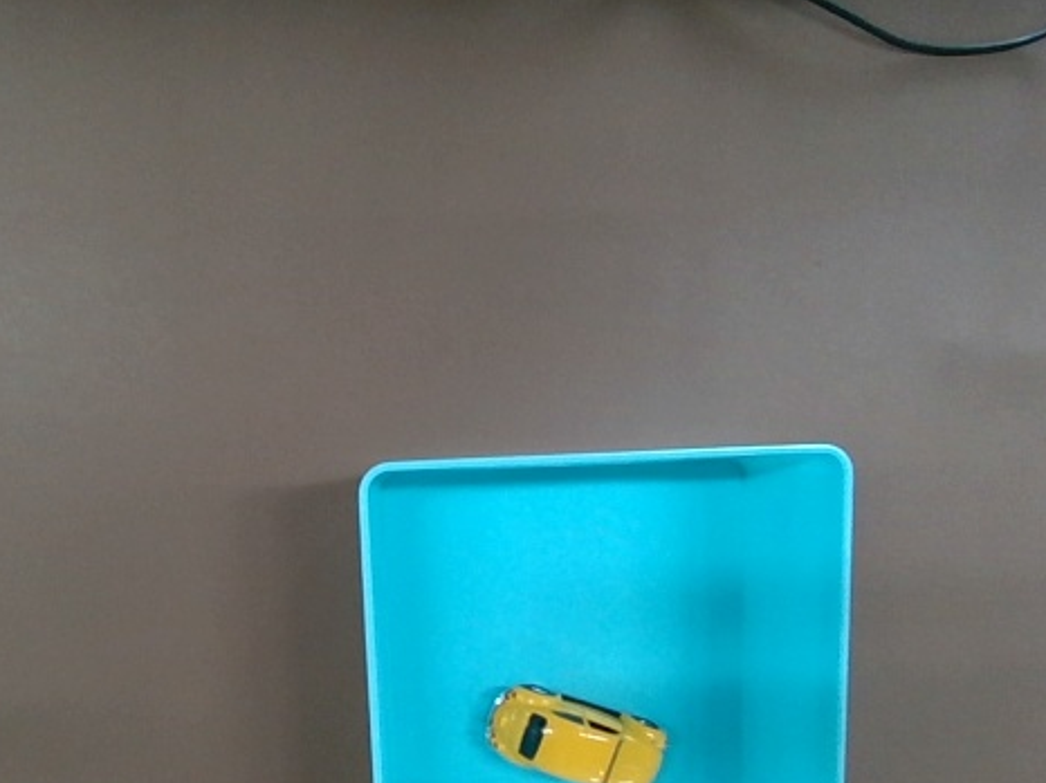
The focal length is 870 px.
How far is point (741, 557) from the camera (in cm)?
52.7
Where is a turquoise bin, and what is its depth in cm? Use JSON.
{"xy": [667, 588], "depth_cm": 52.7}
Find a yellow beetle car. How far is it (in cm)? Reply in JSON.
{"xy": [557, 734], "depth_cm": 49.6}
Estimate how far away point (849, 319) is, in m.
0.512
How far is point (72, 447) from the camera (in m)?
0.500
